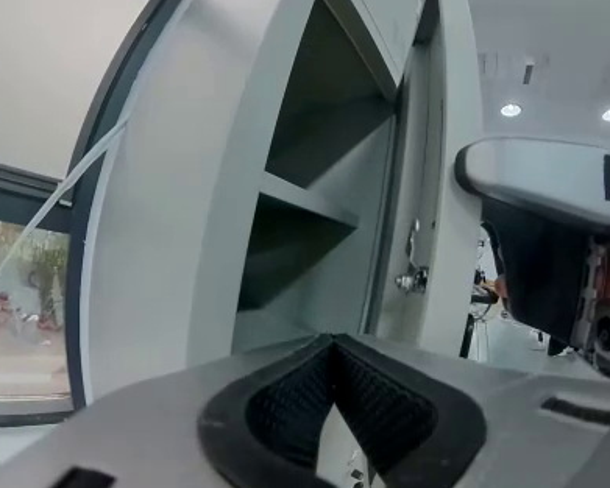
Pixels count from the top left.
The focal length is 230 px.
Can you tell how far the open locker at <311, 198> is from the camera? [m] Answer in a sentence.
In this image, the depth of the open locker at <311, 198> is roughly 0.27 meters.
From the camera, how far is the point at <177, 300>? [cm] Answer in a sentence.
From where the picture was taken, the point at <177, 300> is about 14 centimeters away.
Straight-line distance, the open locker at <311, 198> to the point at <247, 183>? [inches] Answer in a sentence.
The distance of the open locker at <311, 198> from the point at <247, 183> is about 6 inches.
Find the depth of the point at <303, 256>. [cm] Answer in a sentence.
The camera sees the point at <303, 256> at a depth of 44 centimeters.
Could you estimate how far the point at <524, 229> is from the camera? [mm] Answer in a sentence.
The camera sees the point at <524, 229> at a depth of 93 millimeters.
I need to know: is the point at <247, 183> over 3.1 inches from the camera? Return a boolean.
true
